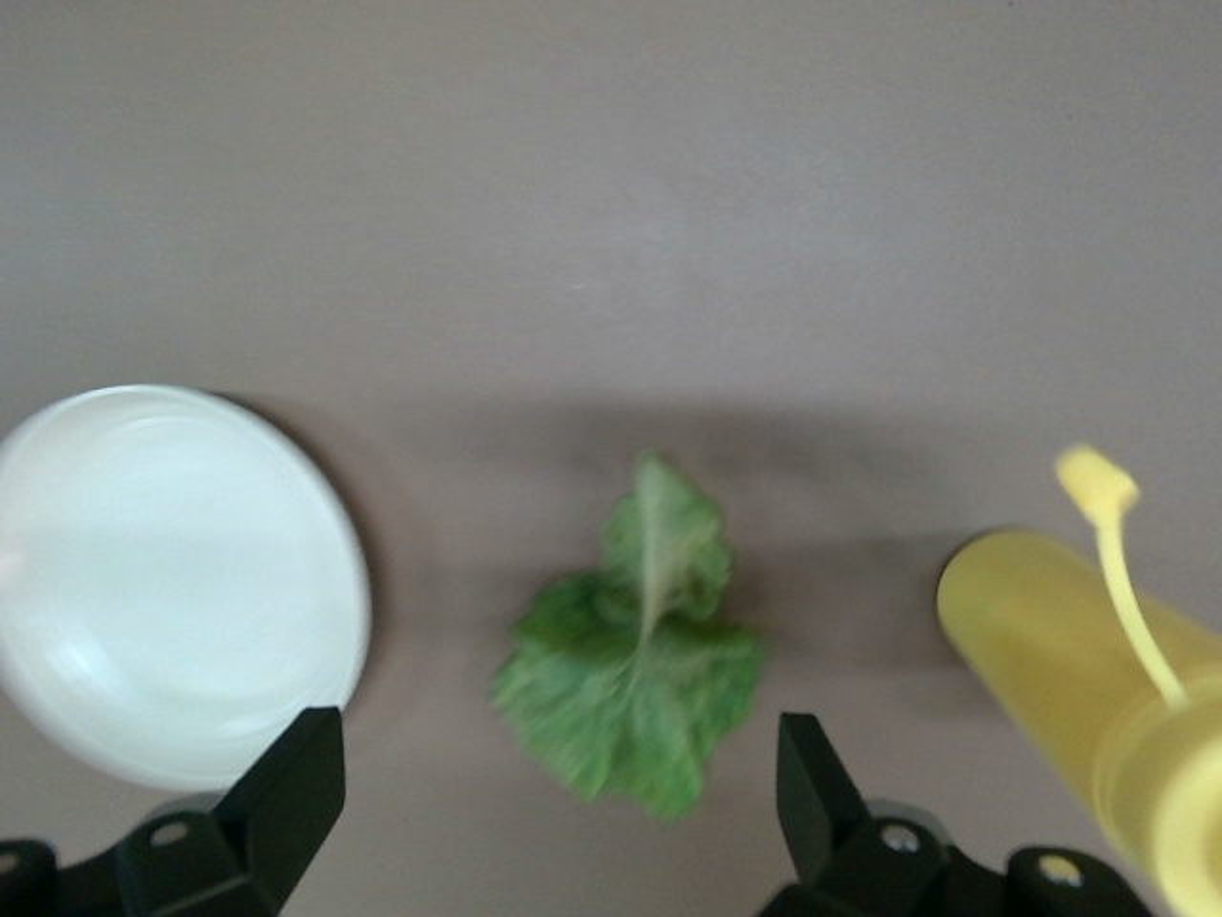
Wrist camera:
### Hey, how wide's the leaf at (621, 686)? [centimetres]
10.6 centimetres

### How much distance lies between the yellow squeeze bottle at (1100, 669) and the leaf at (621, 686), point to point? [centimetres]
18.7 centimetres

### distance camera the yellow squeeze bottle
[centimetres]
21.3 centimetres

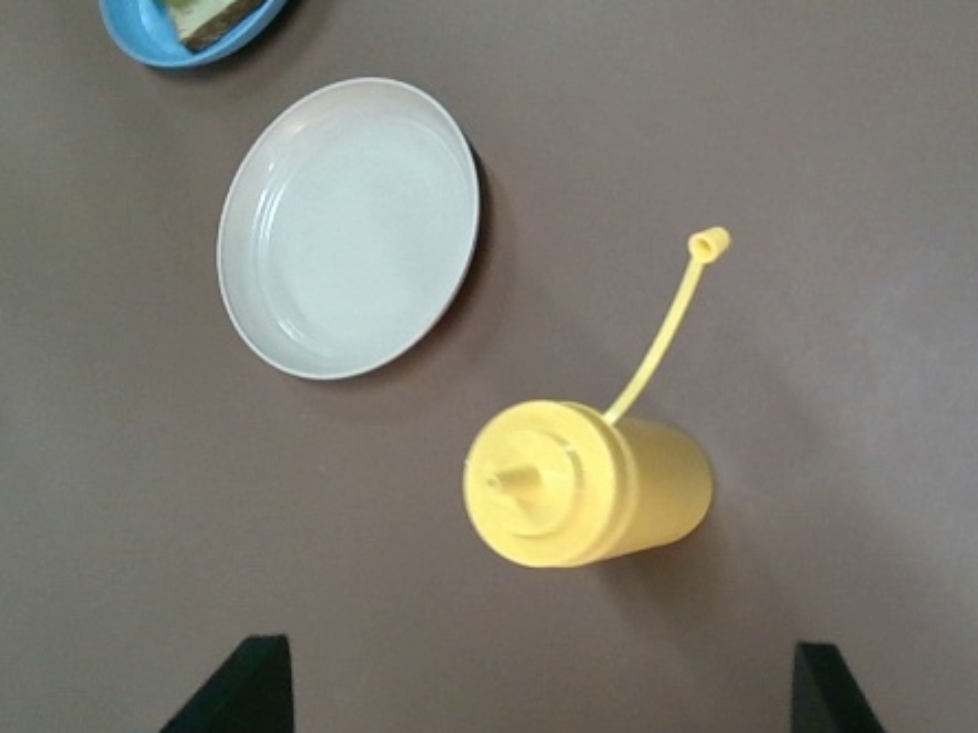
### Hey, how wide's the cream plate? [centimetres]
19.5 centimetres

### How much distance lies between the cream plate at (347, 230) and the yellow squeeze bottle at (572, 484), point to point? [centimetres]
33.2 centimetres

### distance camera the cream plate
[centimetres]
56.4 centimetres

